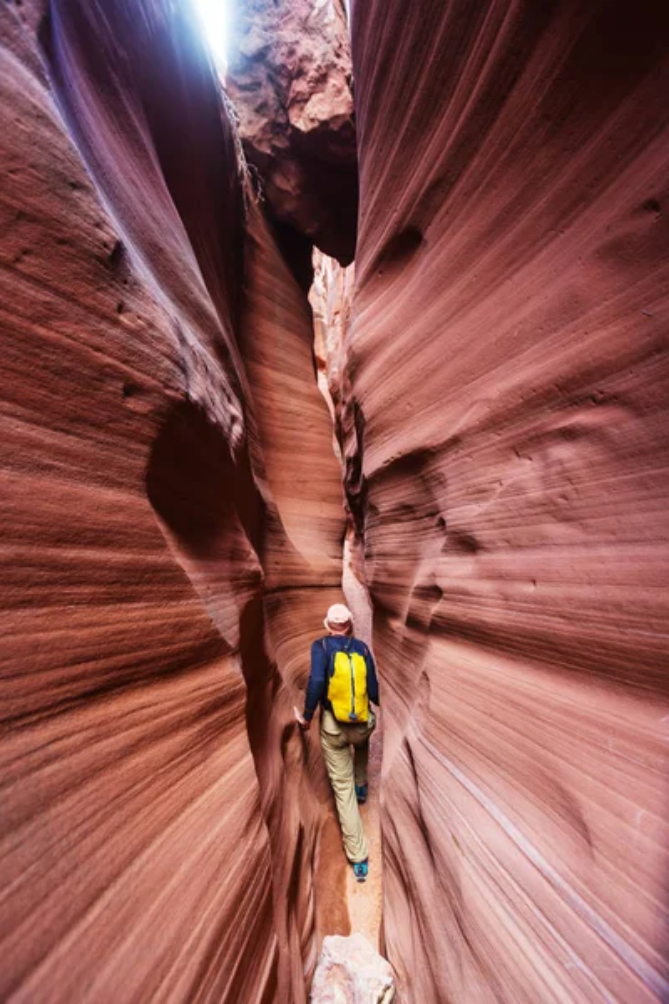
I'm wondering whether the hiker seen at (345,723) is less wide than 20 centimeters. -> no
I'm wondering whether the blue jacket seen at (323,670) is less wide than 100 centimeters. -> yes
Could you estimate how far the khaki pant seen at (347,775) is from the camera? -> 294.8 centimeters
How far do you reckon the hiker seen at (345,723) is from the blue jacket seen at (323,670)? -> 41.8 centimeters
